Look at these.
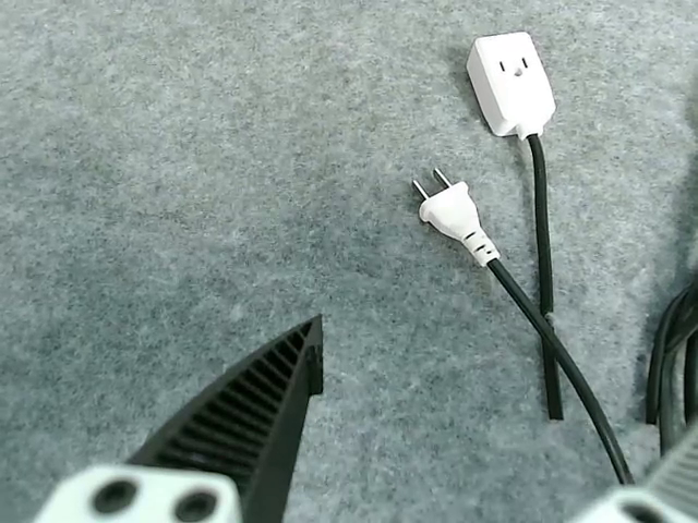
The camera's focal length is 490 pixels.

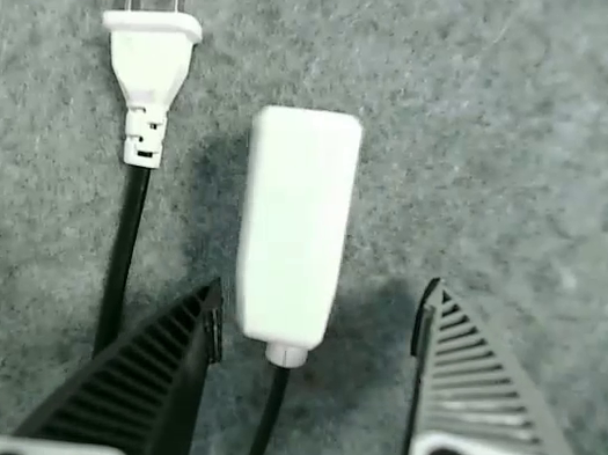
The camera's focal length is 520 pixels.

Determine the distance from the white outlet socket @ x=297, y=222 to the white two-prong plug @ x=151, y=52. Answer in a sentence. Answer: As the crow flies, the white outlet socket @ x=297, y=222 to the white two-prong plug @ x=151, y=52 is 0.062 metres.
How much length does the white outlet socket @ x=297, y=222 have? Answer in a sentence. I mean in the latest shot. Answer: The object referred to as the white outlet socket @ x=297, y=222 is roughly 0.050 metres long.
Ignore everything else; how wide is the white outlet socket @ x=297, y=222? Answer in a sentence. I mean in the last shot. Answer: For the white outlet socket @ x=297, y=222, the width is 0.022 metres.
